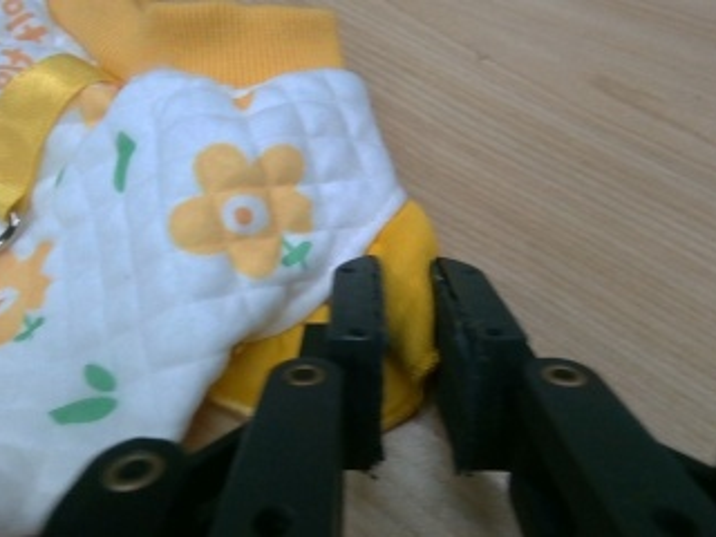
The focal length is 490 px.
1. How much more distant from the viewpoint is the surface at x=50, y=296 than the surface at x=582, y=406? Measure in millimetres.
31mm
2. For this image, determine the depth of the surface at x=589, y=330. Measure in millimetres.
112mm
3. How much distance separates the camera from the surface at x=435, y=441? Measure in millimetres.
100mm
4. Estimate the distance between the camera and the surface at x=372, y=491. Measure in millimetres.
99mm
5. Can you measure the surface at x=589, y=330 to the surface at x=372, y=491? Measure in millimetres.
61mm
